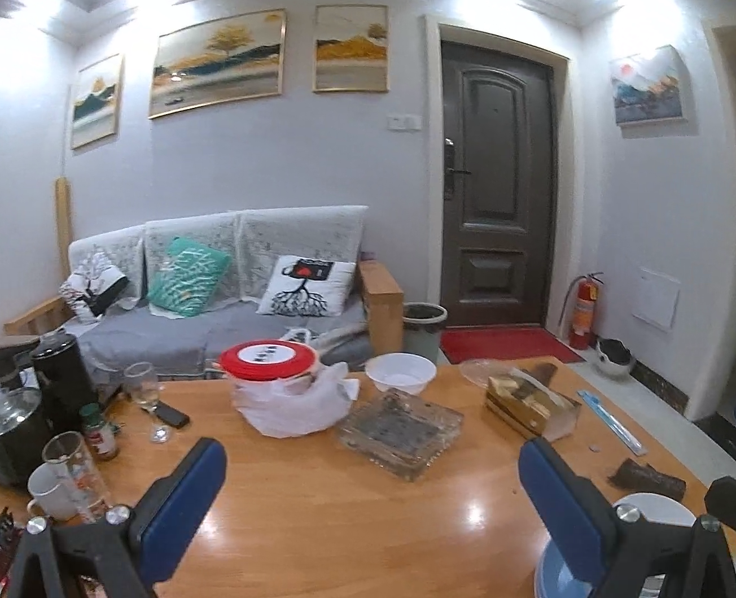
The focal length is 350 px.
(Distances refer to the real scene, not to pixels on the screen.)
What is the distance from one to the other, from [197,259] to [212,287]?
166 millimetres

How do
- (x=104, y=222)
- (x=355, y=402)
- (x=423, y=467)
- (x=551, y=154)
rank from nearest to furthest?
(x=423, y=467), (x=355, y=402), (x=104, y=222), (x=551, y=154)

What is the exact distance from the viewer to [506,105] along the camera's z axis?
1.929 metres

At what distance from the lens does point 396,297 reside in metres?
1.188

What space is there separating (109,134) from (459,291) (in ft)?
8.221

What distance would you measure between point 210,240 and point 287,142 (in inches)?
25.82

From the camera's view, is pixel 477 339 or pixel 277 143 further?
pixel 477 339

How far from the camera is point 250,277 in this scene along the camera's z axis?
1.697 m

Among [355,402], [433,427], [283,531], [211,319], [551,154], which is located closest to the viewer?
[283,531]

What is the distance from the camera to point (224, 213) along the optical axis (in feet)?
5.472

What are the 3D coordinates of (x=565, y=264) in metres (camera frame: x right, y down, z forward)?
(1.330, -0.266, 2.070)

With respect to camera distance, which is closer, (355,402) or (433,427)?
(433,427)

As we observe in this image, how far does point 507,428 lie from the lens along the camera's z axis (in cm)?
53.9

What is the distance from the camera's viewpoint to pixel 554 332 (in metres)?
2.195

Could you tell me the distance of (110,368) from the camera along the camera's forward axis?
110.1 centimetres

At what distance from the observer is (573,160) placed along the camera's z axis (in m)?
1.858

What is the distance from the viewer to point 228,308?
160.2cm

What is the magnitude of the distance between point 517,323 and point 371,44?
6.791 ft

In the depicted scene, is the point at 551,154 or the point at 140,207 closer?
the point at 140,207

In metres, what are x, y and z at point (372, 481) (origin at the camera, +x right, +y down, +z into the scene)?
(0.005, 0.253, 0.433)

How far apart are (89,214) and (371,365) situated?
2097 millimetres

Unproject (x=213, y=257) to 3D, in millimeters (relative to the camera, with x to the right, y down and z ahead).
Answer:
(-761, -221, 1582)

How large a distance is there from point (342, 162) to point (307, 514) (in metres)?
1.701
